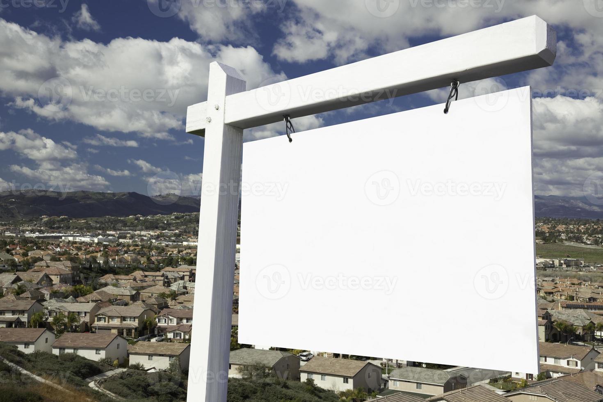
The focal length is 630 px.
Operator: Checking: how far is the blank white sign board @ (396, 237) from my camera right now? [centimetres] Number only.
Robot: 171.8
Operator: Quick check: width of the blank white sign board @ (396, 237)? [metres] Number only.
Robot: 0.800
